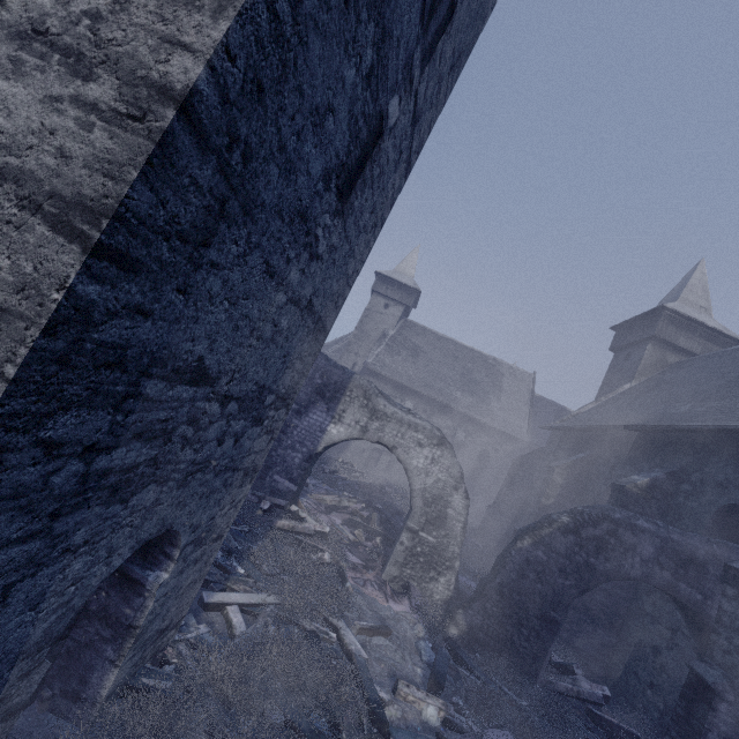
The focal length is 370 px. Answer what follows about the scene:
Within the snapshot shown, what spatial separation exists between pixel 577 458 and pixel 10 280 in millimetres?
16917

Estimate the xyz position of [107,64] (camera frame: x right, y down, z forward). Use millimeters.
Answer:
(-980, -1145, 1385)

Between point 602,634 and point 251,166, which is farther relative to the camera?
point 602,634

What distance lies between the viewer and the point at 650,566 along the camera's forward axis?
7355 mm

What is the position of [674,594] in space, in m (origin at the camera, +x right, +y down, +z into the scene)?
(5.97, 4.39, 7.22)

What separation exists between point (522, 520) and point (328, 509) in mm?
10738

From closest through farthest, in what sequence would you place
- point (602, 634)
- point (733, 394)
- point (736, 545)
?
point (736, 545), point (602, 634), point (733, 394)

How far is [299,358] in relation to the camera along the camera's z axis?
4.01 m

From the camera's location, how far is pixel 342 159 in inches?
111

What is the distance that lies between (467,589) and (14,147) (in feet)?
40.7

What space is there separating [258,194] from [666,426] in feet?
43.3

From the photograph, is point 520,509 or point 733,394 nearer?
point 733,394

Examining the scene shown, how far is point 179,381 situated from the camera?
2.10 m

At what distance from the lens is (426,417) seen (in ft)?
91.6

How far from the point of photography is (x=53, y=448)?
1493 millimetres

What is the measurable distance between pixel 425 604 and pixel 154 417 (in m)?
8.51

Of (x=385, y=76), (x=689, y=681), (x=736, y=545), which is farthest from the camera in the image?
(x=736, y=545)

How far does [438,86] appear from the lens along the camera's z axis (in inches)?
171

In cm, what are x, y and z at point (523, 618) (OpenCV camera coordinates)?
(312, 503, 748)

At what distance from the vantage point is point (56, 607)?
1.97 meters

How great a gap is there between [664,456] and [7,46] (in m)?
14.7

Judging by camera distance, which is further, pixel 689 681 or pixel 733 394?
pixel 733 394

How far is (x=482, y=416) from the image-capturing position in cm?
2766
